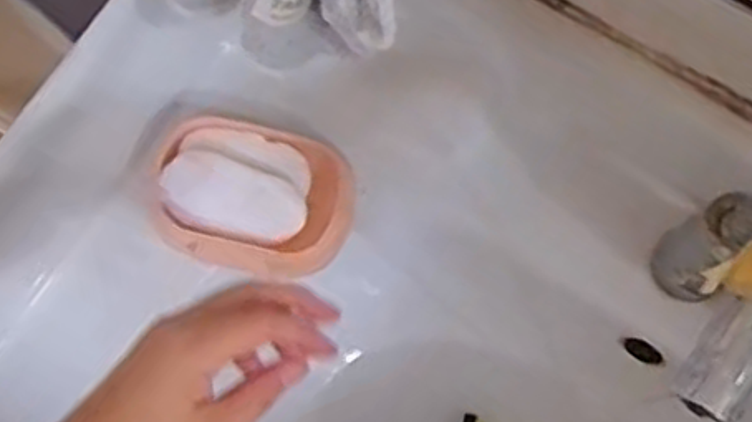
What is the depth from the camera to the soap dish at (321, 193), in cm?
65.1
